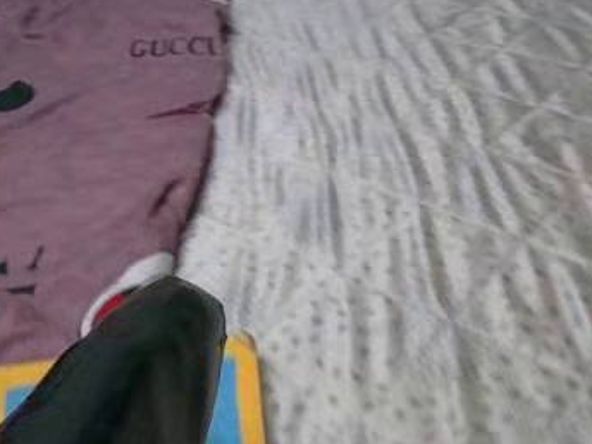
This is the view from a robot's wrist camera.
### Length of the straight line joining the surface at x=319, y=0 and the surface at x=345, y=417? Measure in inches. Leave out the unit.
25.6

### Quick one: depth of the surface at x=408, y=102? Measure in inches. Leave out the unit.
26.8

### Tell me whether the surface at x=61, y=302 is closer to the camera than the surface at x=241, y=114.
yes

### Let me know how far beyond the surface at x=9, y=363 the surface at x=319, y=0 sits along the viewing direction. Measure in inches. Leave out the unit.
18.9

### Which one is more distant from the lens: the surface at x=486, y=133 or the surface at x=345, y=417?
surface at x=486, y=133

